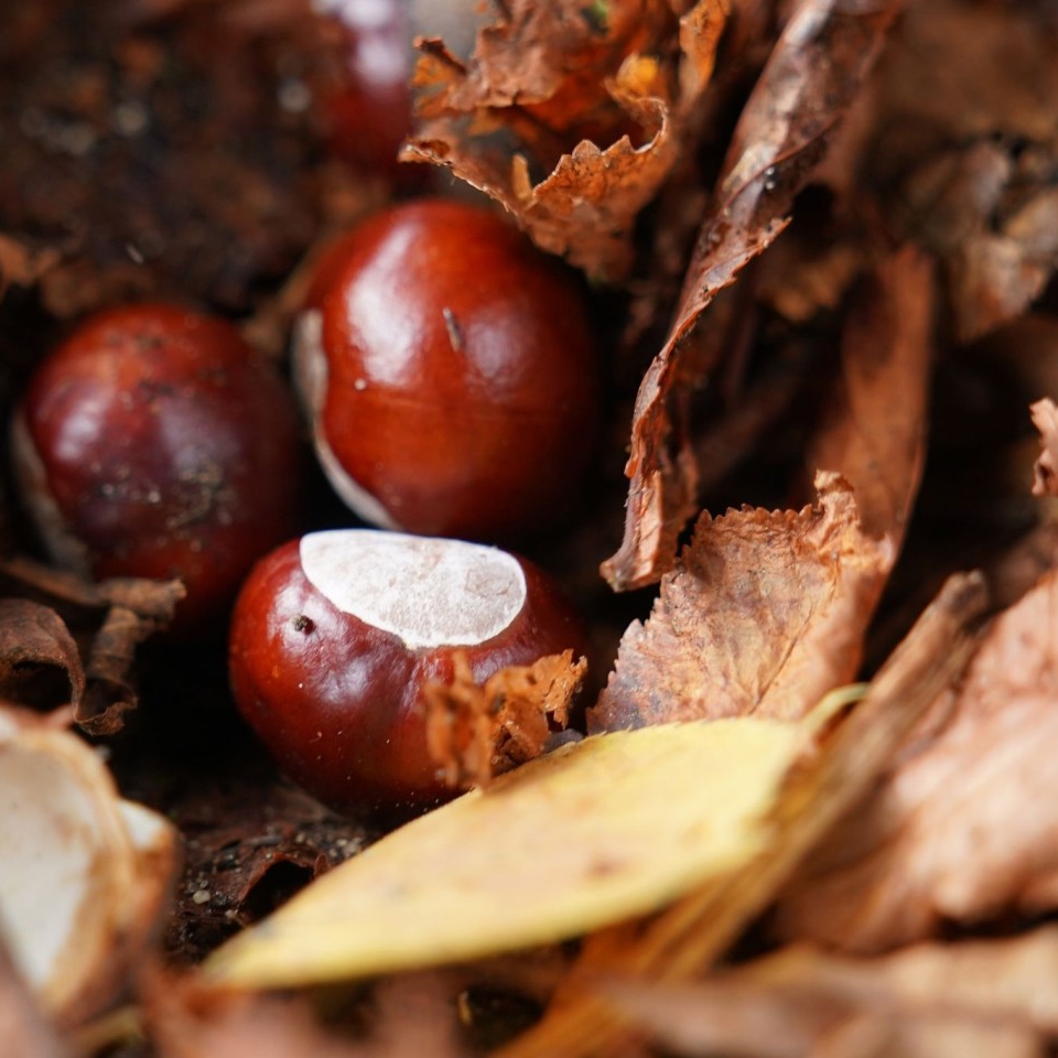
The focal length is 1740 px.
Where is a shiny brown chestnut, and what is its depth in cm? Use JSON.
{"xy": [378, 654], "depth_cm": 15.2}
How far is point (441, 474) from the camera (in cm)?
16.5
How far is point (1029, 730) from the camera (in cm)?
12.4
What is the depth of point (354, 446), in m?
0.169
